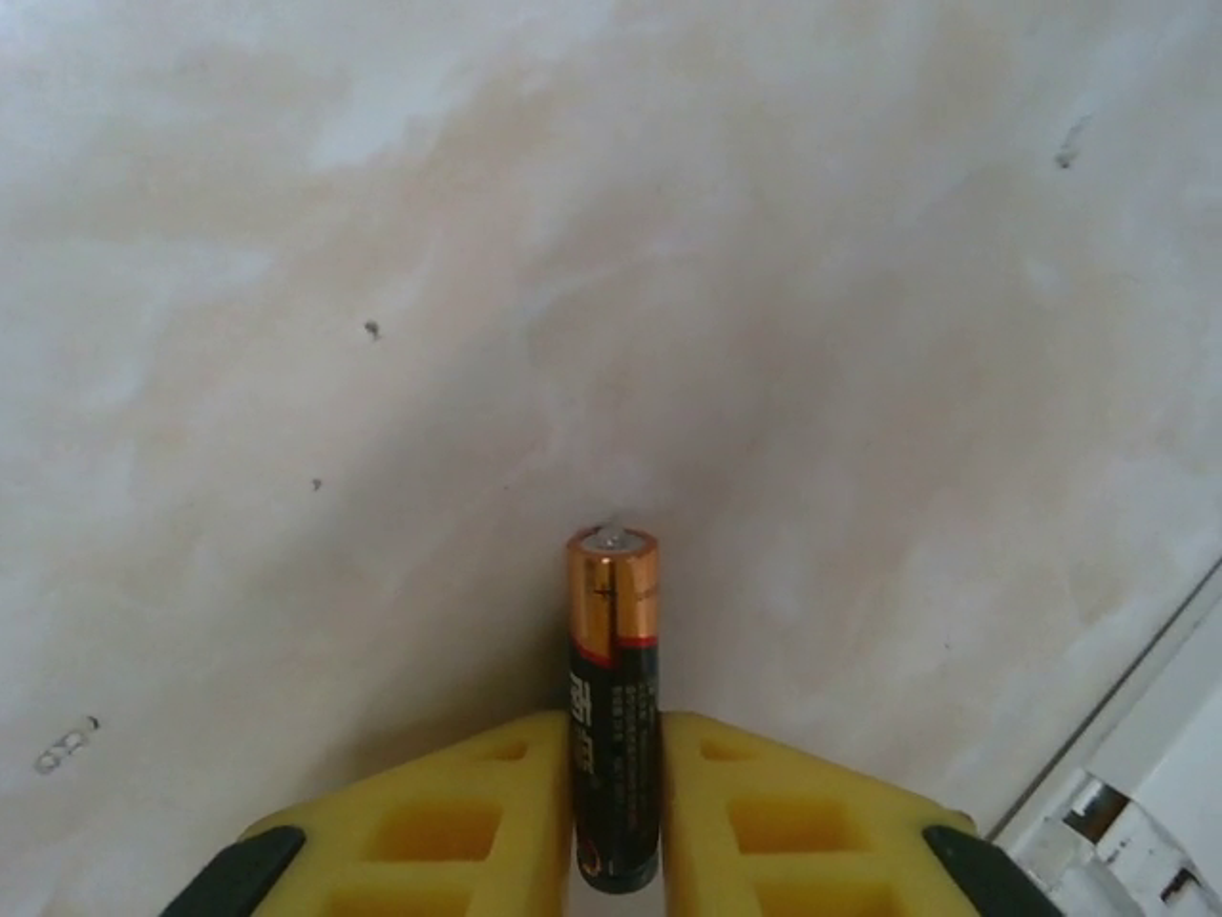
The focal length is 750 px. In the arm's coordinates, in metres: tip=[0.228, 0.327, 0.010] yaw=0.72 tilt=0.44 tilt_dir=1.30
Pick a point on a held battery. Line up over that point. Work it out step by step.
Held battery: pixel (611, 652)
Going straight down, the gripper lands at: (616, 750)
Offset right in the image: about -0.006 m
Offset up in the image: about 0.019 m
Image right, in the arm's axes = (cos(yaw), sin(yaw)) = (cos(0.72), sin(0.72)) = (0.752, 0.659)
Image up, in the arm's axes = (-sin(yaw), cos(yaw)) = (-0.659, 0.752)
Move = offset right * image right + offset up * image up = -0.006 * (0.752, 0.659) + 0.019 * (-0.659, 0.752) = (-0.017, 0.010) m
New position = tip + move = (0.228, 0.327) + (-0.017, 0.010) = (0.211, 0.337) m
Distance to move = sqrt((-0.017)^2 + 0.010^2) = 0.01972 m
Lined up before the move (within 0.02 m)? 0.01972 < 0.02, so yes
